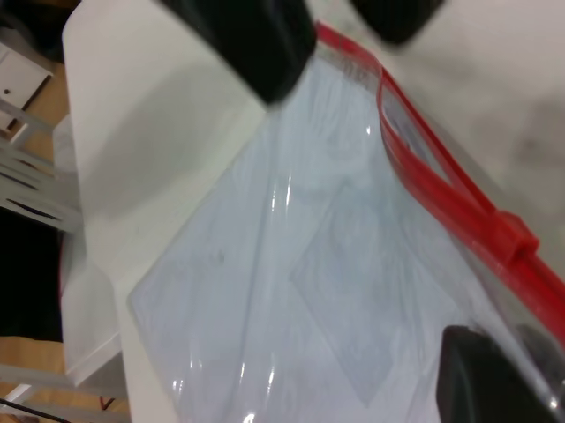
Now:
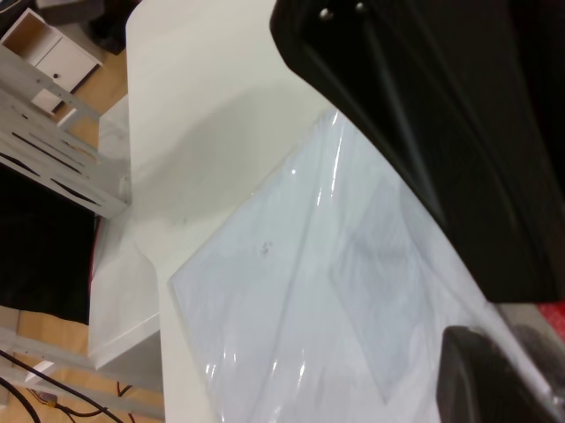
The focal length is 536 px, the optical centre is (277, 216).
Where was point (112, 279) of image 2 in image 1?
[82, 294]
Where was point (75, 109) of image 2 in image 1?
[26, 125]
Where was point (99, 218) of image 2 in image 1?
[62, 233]
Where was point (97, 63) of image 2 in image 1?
[48, 75]
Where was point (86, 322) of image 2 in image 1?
[60, 340]
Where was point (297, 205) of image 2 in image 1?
[246, 202]
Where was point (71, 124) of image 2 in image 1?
[23, 141]
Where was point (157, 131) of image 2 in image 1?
[102, 140]
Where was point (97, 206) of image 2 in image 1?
[58, 221]
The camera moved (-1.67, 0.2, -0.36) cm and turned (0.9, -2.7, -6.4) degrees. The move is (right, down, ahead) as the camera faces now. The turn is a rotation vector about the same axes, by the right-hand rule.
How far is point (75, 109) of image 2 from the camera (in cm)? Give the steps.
Same point in image 1: (26, 125)
Lens distortion: small
Corrected for the turn = (26, 125) rotated by (-0.9, 2.7, 6.4) degrees = (68, 110)
Disparity in x = 68 − 75 = -7 px, too small to triangulate
Depth by eye ≈ 146.5 cm
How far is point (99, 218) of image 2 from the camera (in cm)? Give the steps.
Same point in image 1: (62, 233)
Lens distortion: small
Corrected for the turn = (62, 233) rotated by (-0.9, 2.7, 6.4) degrees = (90, 219)
Disparity in x = 90 − 99 = -9 px, too small to triangulate
Depth by eye ≈ 117.0 cm
